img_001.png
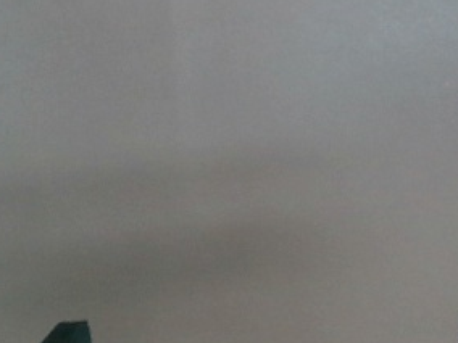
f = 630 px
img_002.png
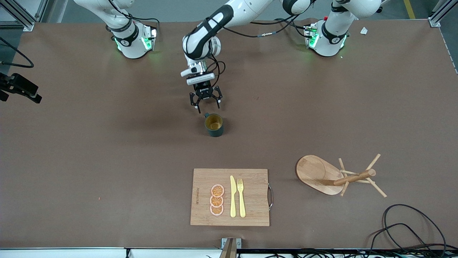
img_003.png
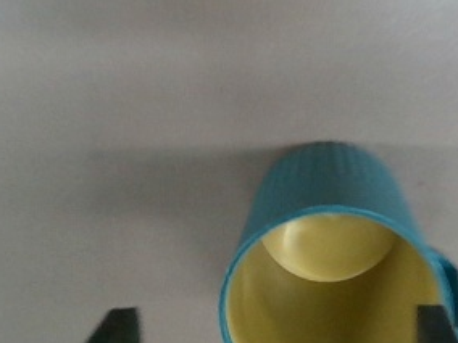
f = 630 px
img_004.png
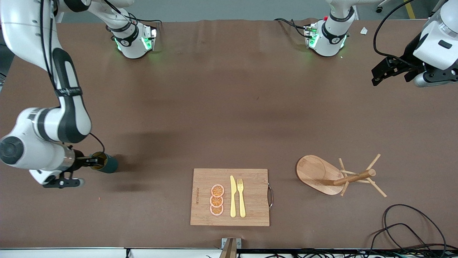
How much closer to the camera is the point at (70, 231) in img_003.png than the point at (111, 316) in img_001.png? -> 351 millimetres
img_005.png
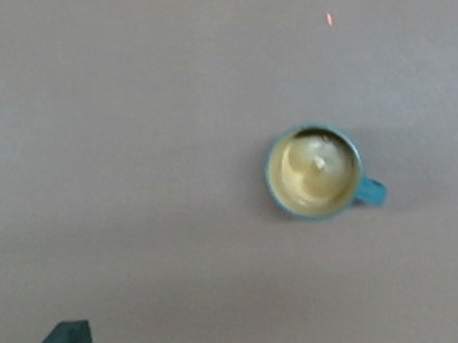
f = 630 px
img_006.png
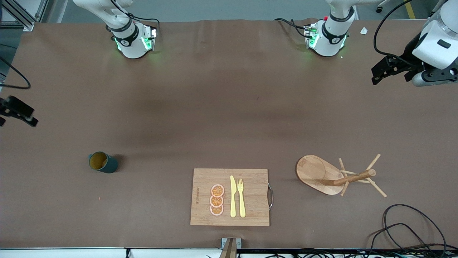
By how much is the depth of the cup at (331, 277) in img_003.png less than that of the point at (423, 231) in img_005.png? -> 287 millimetres
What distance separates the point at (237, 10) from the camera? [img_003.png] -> 281 millimetres
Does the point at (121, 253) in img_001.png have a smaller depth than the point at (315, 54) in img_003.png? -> no
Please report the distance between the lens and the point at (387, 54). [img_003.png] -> 277 millimetres
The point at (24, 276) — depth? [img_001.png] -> 685 millimetres
